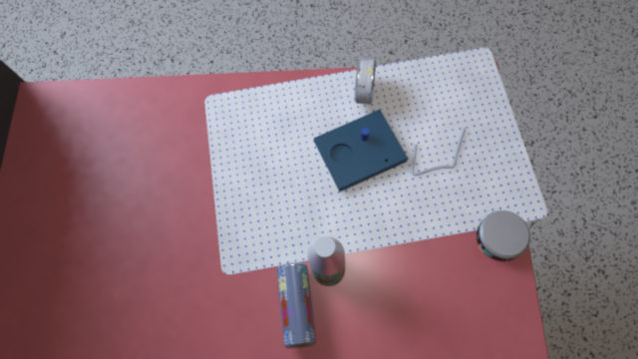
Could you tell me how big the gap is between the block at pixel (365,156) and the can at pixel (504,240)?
0.173m.
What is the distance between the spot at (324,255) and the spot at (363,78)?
0.371m.
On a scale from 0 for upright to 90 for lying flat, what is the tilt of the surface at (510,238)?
90°.
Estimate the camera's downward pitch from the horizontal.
69°.
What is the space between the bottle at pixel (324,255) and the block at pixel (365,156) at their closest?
0.116m.
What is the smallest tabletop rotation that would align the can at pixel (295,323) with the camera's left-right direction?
83°.
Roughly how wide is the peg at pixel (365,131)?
0.015m.
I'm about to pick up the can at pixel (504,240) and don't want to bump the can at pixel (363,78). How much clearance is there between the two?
0.297m.
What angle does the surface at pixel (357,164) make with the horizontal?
1°.
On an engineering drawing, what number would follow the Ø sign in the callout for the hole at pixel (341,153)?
0.043m.
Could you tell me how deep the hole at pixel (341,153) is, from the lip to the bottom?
0.008m.
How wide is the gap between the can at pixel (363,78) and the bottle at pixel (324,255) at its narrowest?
0.290m.
